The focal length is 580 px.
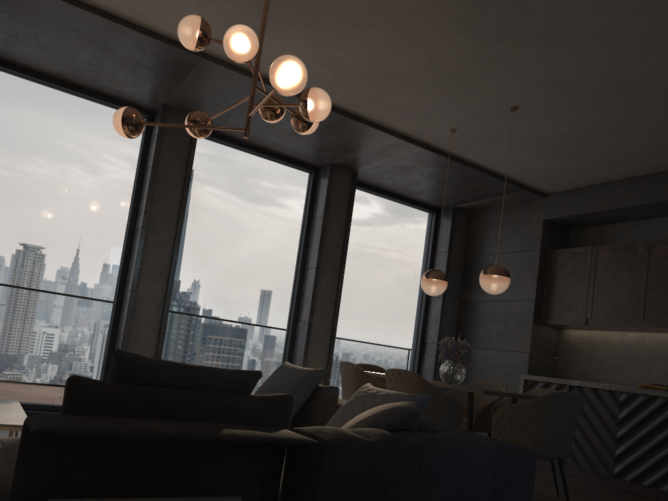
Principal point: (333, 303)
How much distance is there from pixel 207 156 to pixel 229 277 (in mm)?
1284

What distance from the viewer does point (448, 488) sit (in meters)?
2.18

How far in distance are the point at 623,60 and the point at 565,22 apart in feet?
2.00

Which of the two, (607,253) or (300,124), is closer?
(300,124)

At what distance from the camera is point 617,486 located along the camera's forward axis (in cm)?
536

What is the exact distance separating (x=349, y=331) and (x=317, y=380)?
358 cm

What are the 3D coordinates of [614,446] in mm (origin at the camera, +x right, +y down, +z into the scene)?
(2653, 1353, 5442)

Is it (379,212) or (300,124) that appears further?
(379,212)

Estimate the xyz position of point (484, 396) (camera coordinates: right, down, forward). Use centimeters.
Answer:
(142, 88, 542)

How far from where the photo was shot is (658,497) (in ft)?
16.5

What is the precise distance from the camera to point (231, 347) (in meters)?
6.14

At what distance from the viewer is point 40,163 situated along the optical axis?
5172mm

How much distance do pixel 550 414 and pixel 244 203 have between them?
3897mm

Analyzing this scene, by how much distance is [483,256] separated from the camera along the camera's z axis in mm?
7353

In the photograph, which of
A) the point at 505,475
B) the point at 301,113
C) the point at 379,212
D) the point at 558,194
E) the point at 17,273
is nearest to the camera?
the point at 505,475

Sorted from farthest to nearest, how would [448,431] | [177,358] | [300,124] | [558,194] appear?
[558,194]
[177,358]
[300,124]
[448,431]

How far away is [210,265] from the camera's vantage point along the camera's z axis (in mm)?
6022

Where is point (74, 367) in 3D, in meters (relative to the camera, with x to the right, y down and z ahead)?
(-2.40, 0.59, 5.31)

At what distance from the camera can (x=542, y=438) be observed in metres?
3.72

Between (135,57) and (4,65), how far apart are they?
1.32 metres

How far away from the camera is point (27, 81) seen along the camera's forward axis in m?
5.12

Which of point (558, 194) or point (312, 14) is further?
point (558, 194)

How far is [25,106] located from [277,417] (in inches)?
177
